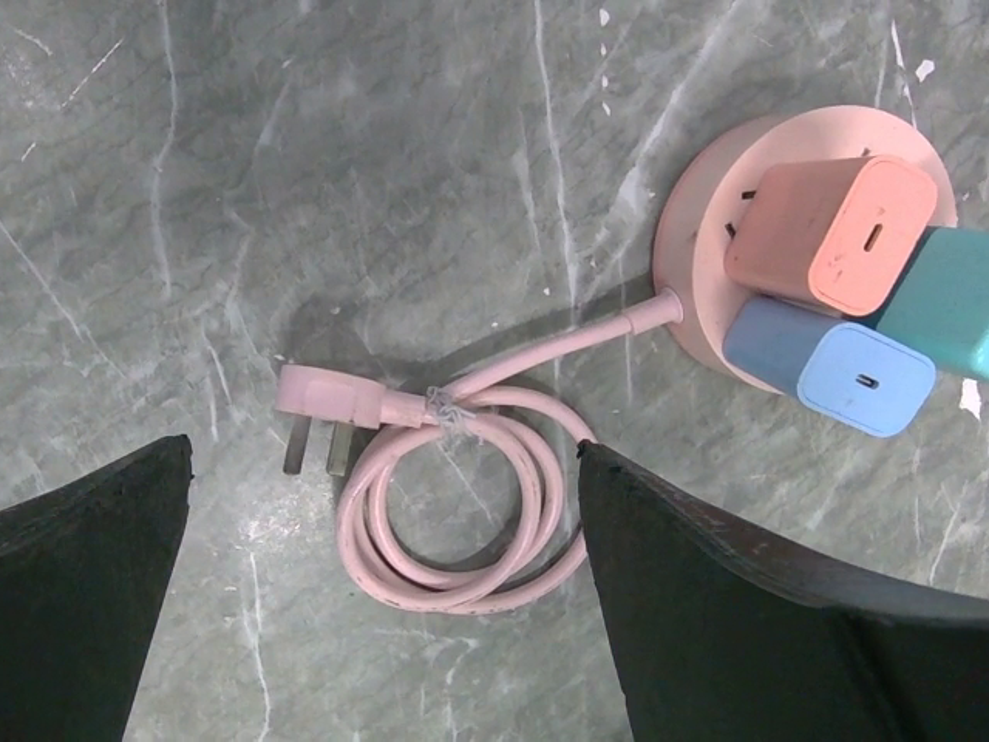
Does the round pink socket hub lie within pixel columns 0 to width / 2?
No.
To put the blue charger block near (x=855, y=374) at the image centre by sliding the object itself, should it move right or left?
Left.
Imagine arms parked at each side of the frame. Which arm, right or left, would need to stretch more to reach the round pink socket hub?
Left.
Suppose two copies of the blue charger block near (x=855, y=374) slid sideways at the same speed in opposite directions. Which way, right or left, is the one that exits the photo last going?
Left.
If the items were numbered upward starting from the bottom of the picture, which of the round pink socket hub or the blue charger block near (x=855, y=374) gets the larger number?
The round pink socket hub.
